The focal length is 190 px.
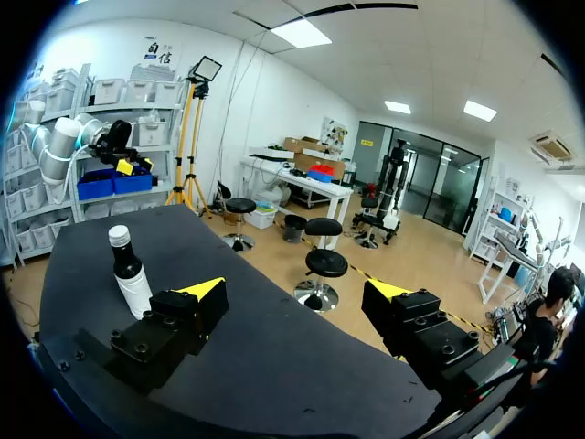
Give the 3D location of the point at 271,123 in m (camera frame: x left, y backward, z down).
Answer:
(0.425, -2.922, -1.507)

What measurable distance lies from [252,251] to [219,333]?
169.4cm

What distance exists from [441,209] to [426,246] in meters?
2.358

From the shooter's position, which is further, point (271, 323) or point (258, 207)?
point (258, 207)

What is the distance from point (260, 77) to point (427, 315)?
10.512 feet

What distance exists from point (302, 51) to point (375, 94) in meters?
1.974

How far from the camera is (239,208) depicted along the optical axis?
5.733ft

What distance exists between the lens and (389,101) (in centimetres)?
337.8

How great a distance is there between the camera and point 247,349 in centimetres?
28.8

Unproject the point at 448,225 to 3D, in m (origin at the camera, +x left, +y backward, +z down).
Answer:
(-4.264, -4.190, 0.290)

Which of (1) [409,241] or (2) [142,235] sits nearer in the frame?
(2) [142,235]

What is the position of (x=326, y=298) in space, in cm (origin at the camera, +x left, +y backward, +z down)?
(-24.5, -145.7, 68.0)

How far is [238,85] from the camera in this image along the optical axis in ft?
7.149

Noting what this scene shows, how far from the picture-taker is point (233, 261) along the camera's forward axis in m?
0.534

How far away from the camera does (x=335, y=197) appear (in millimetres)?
1784

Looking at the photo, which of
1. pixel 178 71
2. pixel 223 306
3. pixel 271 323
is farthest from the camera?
pixel 178 71

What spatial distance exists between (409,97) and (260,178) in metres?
3.225

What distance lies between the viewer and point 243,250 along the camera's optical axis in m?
1.934

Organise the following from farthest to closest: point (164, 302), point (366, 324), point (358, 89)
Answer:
point (358, 89), point (366, 324), point (164, 302)

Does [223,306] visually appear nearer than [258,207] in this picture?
Yes

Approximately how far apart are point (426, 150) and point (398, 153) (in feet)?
9.364

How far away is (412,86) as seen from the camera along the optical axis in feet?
7.294

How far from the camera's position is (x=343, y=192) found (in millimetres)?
1860
